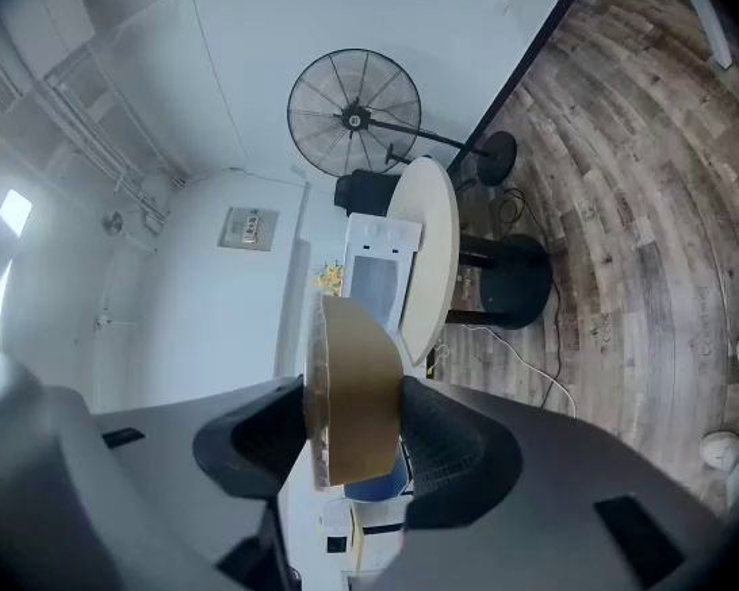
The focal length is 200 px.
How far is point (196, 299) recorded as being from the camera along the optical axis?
1.521 m

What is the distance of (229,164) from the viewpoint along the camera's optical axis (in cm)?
169.5

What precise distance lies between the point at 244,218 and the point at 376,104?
1627 mm

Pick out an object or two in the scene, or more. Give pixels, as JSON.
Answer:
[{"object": "container", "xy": [349, 387]}]

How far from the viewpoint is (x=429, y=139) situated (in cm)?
144.9

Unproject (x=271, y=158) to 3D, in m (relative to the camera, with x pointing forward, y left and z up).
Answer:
(1.699, 1.006, 1.406)

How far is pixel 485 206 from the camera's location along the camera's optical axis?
1.342 m

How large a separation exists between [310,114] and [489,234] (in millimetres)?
1408

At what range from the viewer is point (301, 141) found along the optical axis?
3.306 ft

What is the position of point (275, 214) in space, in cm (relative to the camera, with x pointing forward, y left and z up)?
(182.8, 94.5, 81.1)

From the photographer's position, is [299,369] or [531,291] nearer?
[531,291]

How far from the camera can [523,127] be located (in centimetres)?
90.4

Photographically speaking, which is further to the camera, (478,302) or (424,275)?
(478,302)

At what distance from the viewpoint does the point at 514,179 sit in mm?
1053

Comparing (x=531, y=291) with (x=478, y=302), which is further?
(x=478, y=302)

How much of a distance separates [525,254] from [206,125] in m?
2.666

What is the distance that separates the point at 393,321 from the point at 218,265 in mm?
1742

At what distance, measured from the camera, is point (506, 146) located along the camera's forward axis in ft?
3.408
